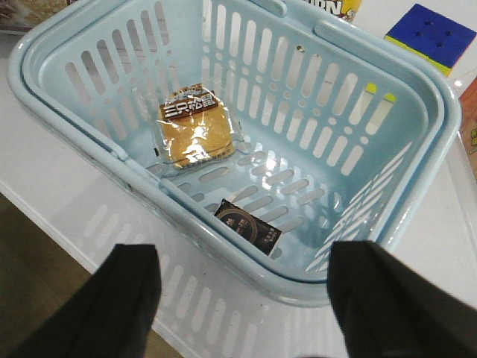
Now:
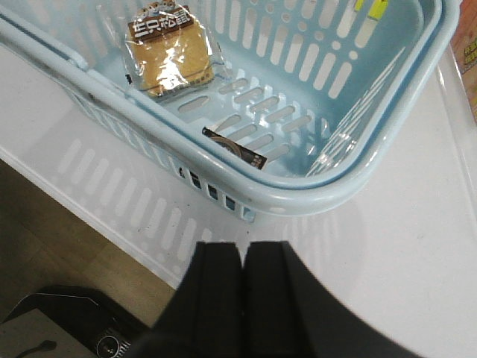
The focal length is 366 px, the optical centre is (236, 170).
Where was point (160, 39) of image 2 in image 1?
[187, 118]
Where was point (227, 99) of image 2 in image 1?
[245, 171]
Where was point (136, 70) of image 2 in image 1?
[164, 145]
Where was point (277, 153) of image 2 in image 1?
[291, 225]
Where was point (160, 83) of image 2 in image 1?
[185, 157]
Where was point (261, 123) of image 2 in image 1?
[276, 195]
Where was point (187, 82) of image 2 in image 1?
[209, 156]
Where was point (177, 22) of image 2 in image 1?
[203, 105]
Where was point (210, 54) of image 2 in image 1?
[232, 132]
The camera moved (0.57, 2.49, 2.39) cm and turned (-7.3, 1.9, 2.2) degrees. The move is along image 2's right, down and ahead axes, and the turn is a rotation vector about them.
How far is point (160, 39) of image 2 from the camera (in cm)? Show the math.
Match in image 1: (187, 118)
Lens distortion: small
Without the rotation = (187, 118) rotated by (7.3, -1.9, -2.2) degrees = (170, 71)
Disparity in y = 71 - 39 = 32 px
Pixels from centre = 71 - 170 = -99 px
Depth = (focal length * move down - pixels from centre * move ahead) / disparity = (366 * 2.49 - (-99) * 2.39) / 32 = (911.34 - (-236.61)) / 32 = 1147.95 / 32 = 35.9 cm
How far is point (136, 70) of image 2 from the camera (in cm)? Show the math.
Match in image 1: (164, 145)
Lens distortion: small
Without the rotation = (164, 145) rotated by (7.3, -1.9, -2.2) degrees = (148, 100)
Disparity in y = 100 - 70 = 30 px
Pixels from centre = 100 - 170 = -70 px
Depth = (focal length * move down - pixels from centre * move ahead) / disparity = (366 * 2.49 - (-70) * 2.39) / 30 = (911.34 - (-167.3)) / 30 = 1078.64 / 30 = 36.0 cm
